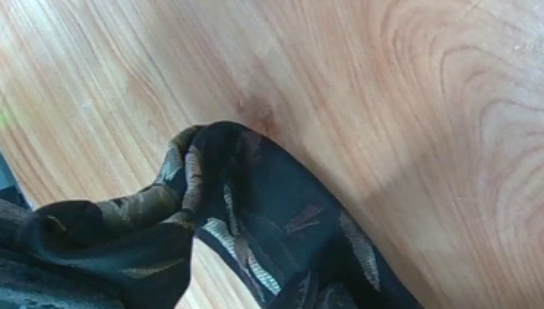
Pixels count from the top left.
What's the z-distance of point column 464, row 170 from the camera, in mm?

127

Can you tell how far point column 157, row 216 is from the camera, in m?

0.13

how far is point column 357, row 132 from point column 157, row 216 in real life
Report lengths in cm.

5

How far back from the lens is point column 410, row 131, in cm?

13

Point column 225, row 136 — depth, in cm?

16

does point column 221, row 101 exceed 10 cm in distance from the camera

Yes

